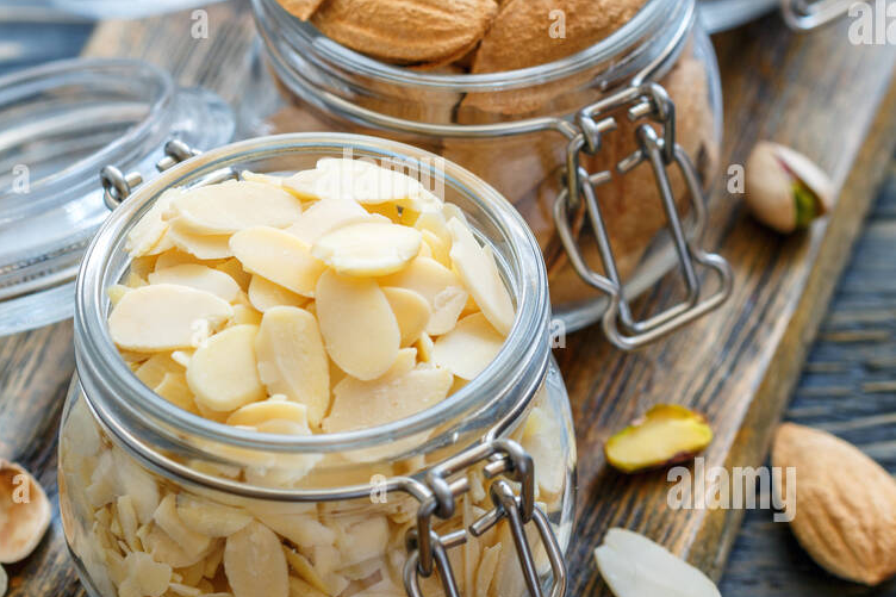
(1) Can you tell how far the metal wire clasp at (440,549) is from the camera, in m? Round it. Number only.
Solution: 0.40
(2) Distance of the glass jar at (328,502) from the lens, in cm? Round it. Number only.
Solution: 40
